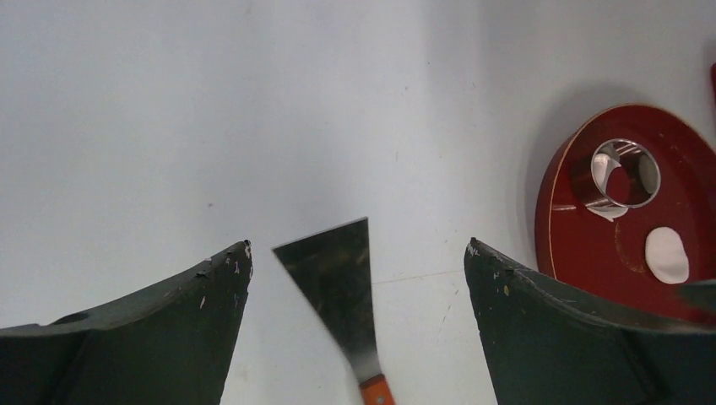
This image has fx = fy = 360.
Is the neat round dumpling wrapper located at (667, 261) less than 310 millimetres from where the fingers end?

No.

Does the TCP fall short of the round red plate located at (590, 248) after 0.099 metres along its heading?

Yes.

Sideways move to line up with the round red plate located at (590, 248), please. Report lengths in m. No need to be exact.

right: 0.24

